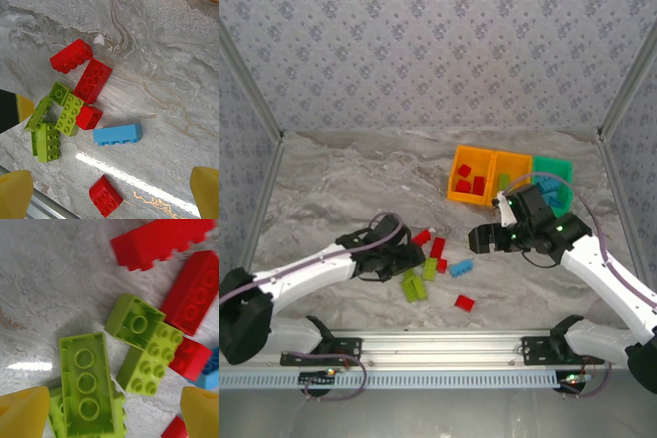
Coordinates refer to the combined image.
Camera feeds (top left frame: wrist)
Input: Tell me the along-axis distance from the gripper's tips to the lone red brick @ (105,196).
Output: 108 millimetres or so.
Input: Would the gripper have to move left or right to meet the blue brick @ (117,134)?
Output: My answer: right.
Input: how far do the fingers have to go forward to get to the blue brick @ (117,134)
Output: 133 millimetres ahead.
